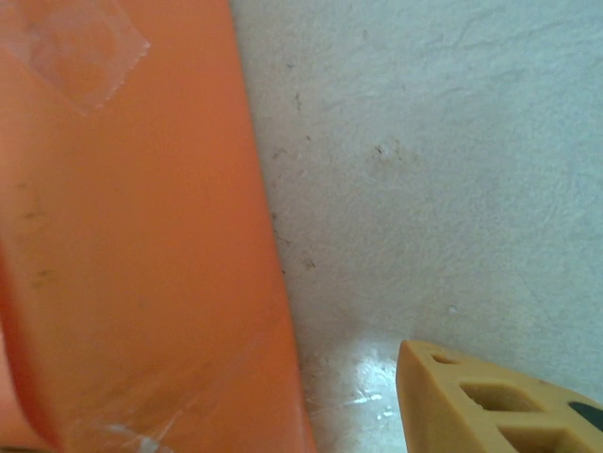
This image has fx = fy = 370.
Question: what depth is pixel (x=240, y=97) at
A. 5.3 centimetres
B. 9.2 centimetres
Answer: B

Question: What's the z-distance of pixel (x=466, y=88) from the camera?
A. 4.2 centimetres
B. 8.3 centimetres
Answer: B

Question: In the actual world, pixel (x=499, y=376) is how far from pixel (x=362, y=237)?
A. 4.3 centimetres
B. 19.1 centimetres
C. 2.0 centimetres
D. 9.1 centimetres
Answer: A

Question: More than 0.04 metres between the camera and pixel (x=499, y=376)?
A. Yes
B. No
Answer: A

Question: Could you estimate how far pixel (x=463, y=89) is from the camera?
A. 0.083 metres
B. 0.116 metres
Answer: A

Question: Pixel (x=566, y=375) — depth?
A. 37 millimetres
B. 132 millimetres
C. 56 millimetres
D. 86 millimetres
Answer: D

